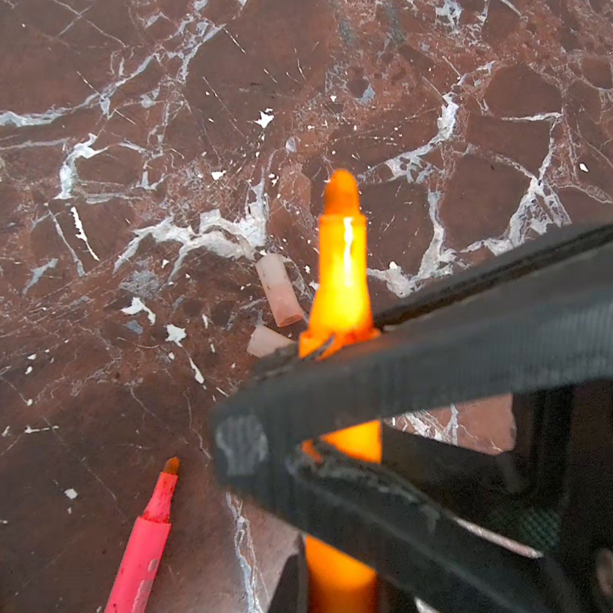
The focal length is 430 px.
Give the distance from the end effector fingertips to the orange pen at (340, 276).
=> About 6.3 cm
